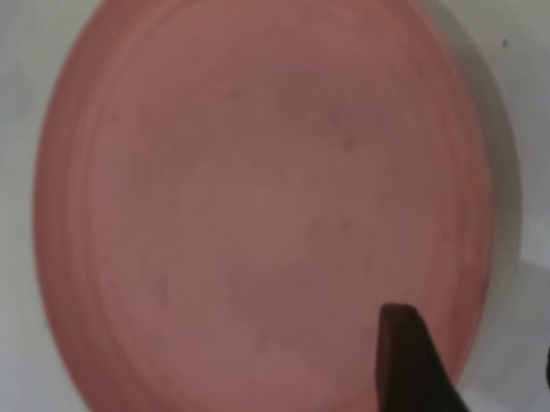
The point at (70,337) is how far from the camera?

Roughly 257 mm.

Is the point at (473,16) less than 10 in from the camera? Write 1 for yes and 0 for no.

1

